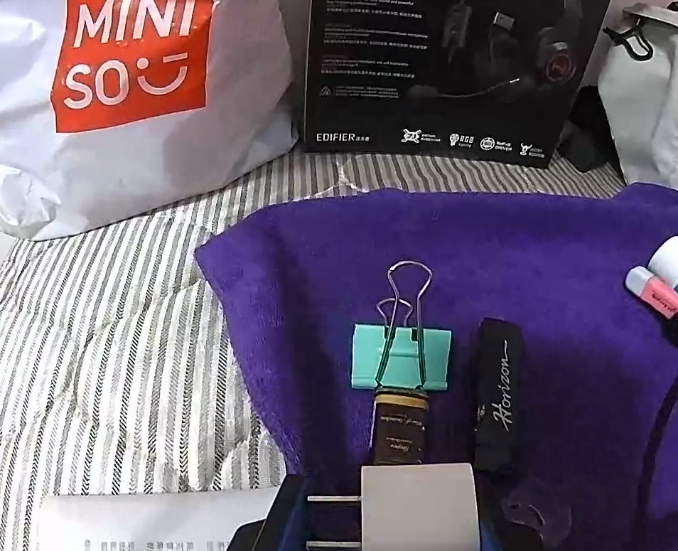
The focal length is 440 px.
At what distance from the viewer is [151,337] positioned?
0.679 ft

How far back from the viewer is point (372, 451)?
0.153 metres

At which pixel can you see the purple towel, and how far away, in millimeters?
(570,279), 239 millimeters

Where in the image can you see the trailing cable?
[673,394]

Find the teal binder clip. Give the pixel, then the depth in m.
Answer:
(399,353), 0.178 m

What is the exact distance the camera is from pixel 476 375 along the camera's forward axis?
18.0 centimetres

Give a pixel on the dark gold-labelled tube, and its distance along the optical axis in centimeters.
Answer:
(399, 434), 15.7 centimeters

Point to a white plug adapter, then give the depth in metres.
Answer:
(418, 520), 0.087 metres

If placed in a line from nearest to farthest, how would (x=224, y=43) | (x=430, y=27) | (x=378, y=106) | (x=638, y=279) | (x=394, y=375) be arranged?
(x=394, y=375), (x=224, y=43), (x=638, y=279), (x=430, y=27), (x=378, y=106)

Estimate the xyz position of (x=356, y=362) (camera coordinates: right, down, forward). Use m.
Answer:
(0.007, 0.036, 0.179)

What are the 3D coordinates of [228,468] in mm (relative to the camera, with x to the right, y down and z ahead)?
(-46, 76, 160)

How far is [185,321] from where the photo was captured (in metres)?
0.214

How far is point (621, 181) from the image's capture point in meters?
0.364

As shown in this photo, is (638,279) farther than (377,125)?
No

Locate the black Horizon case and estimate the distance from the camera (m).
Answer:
[496,394], 0.168 m

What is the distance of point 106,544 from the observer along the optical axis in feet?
0.423

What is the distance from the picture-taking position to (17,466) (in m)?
0.152

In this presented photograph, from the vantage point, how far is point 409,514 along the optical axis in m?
0.089

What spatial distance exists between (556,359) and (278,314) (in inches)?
5.37

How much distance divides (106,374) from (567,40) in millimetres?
367

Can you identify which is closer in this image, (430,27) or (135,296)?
(135,296)

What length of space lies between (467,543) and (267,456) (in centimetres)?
10.3

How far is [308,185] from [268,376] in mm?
182
